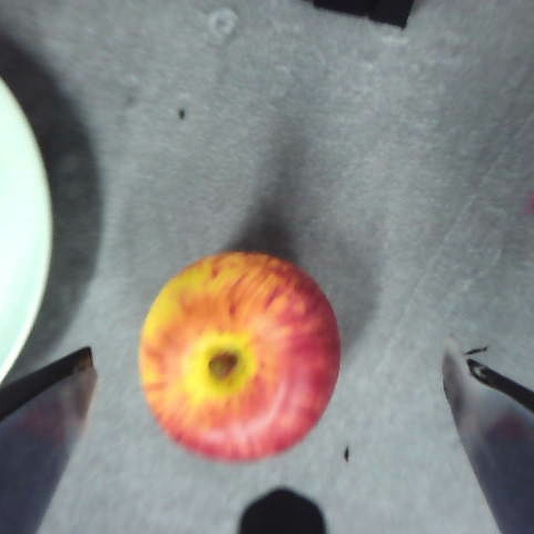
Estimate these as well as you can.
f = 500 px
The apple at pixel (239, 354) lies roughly 2.6 cm from the fingertips.
